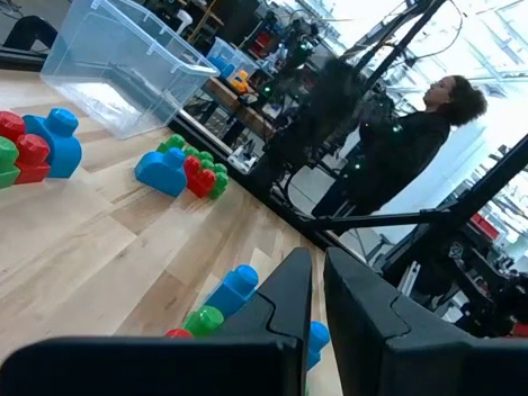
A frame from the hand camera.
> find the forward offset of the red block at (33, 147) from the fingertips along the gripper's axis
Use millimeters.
216 millimeters in the pointing direction.
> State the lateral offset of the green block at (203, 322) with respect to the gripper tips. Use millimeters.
Probably 81 millimeters left.
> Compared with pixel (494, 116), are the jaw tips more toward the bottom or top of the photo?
The jaw tips are nearer the bottom of the photo than pixel (494, 116).
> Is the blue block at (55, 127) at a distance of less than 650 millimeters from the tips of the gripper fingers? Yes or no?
Yes.
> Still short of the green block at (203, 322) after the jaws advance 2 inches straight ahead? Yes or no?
Yes.
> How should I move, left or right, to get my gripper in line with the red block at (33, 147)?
Left, that's it.
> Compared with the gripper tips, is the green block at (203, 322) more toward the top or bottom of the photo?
The green block at (203, 322) is nearer the bottom of the photo than the gripper tips.
